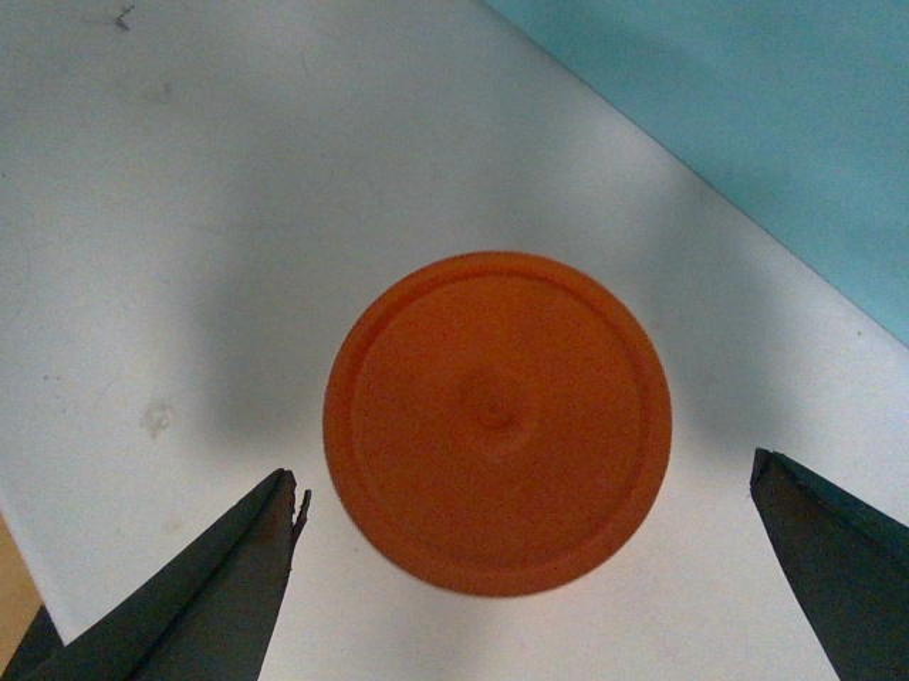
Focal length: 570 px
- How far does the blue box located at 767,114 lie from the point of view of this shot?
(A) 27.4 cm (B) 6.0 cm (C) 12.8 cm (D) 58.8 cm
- C
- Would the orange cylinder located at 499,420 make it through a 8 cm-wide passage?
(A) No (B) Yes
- B
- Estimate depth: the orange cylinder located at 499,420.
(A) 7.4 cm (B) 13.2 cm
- A
